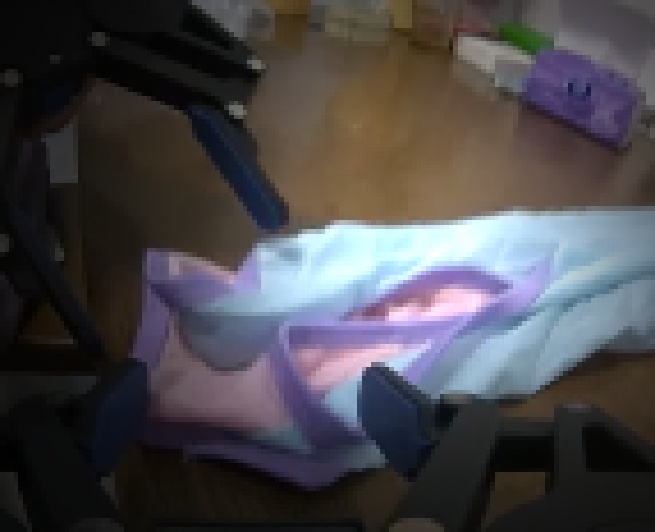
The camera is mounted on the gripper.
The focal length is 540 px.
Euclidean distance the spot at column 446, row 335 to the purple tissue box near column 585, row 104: 482 millimeters
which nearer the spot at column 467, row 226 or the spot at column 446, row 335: The spot at column 446, row 335
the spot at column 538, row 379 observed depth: 219 millimeters
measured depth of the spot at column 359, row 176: 356 millimeters
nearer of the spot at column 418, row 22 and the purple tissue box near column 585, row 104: The purple tissue box near column 585, row 104
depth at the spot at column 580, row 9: 559 millimeters
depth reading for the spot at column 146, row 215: 271 millimeters
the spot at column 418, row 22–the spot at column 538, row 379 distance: 721 millimeters
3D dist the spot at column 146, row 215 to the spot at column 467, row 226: 170 millimeters
